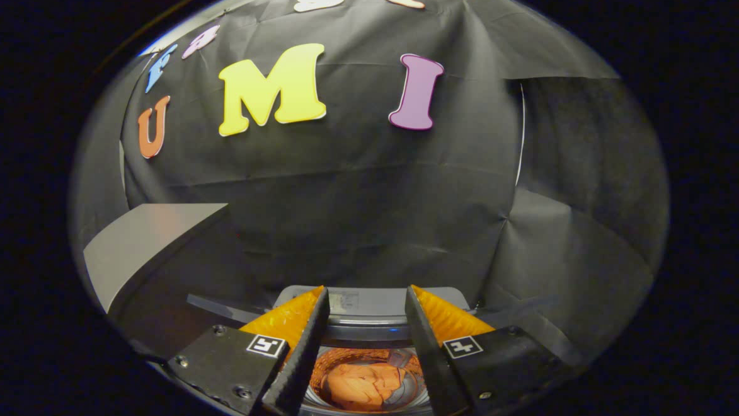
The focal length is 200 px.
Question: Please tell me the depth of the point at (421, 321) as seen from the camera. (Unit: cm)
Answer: approximately 9.1 cm

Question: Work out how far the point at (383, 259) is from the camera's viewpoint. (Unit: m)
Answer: approximately 0.569 m

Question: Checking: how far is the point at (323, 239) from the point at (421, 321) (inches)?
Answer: approximately 18.6 in

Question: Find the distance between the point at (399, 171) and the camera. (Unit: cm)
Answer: approximately 48.7 cm

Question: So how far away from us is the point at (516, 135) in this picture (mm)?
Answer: approximately 396 mm

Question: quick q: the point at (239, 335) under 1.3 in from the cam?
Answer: no

